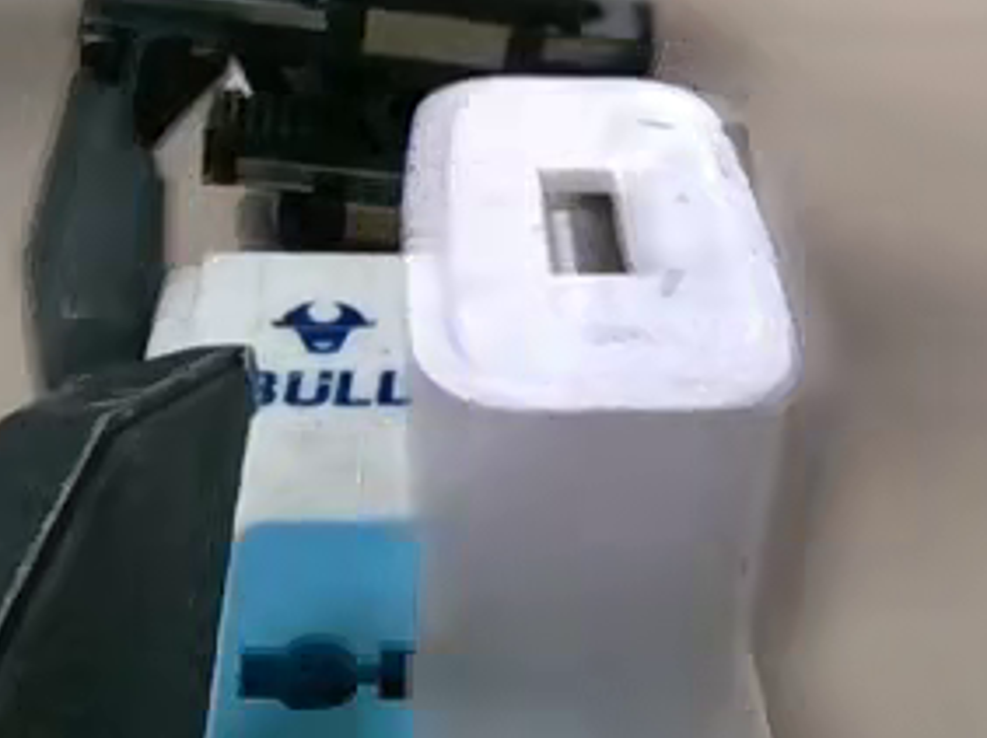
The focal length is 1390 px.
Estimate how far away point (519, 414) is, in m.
0.086
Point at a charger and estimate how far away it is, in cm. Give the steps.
Position in the image: (589, 477)
Endpoints: (415, 481), (776, 473)
Span in pixels = √((776 - 415)² + (481 - 473)²) = 361 px
Real span ≈ 2.5 cm
Depth = focal length · real span / span in pixels = 1390 · 2.5 / 361 = 9.6 cm
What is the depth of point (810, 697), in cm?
16.3
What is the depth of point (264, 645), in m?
0.121
